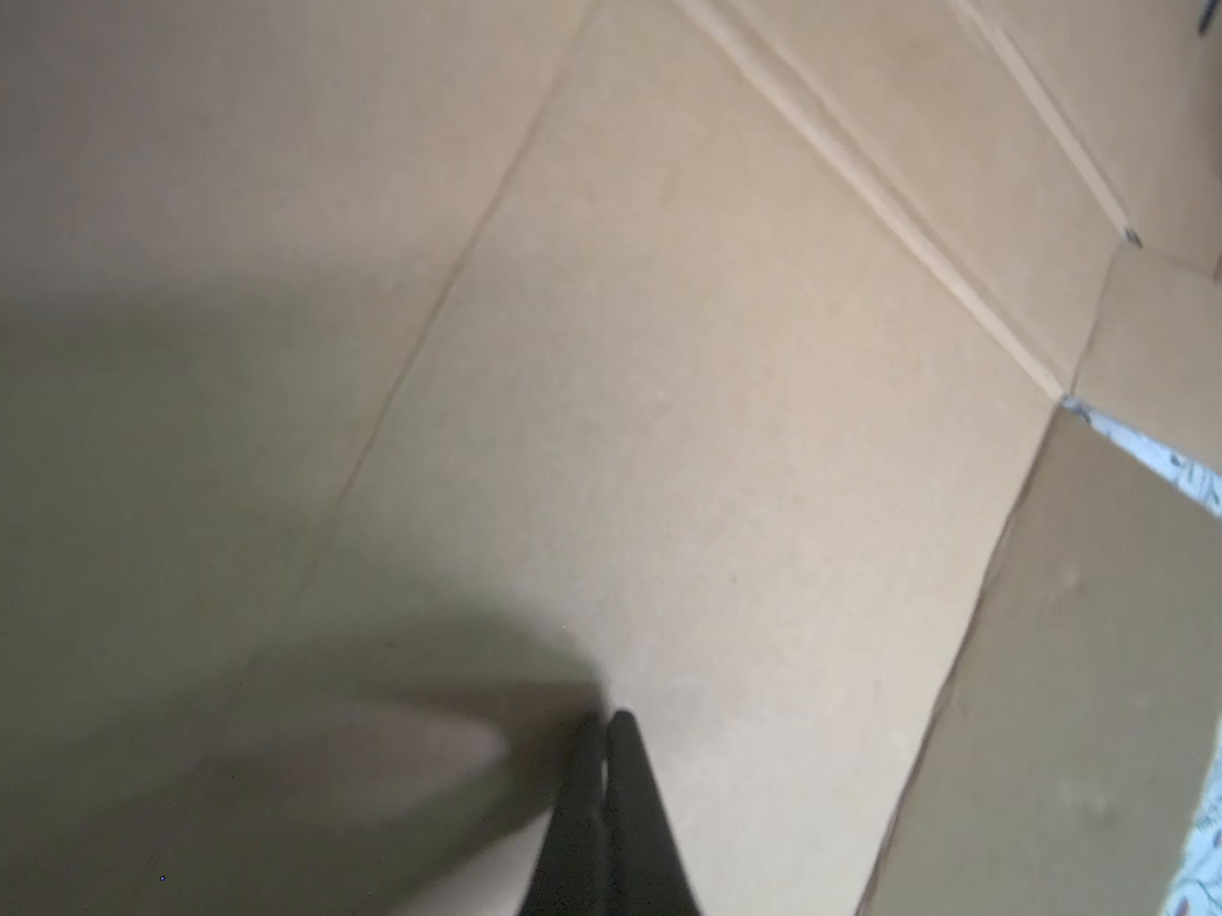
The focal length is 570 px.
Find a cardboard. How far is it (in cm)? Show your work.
Pixel: (1190, 343)
Edge pixels: (1151, 434), (1221, 285)
Size in the image = √((1221 - 1151)² + (434 - 285)²) = 165 px
Actual size ≈ 4.7 cm
Distance = focal length × actual size / size in the image = 570 × 4.7 / 165 = 16.2 cm
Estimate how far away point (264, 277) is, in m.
0.069
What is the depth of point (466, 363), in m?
0.080
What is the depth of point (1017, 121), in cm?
12.7
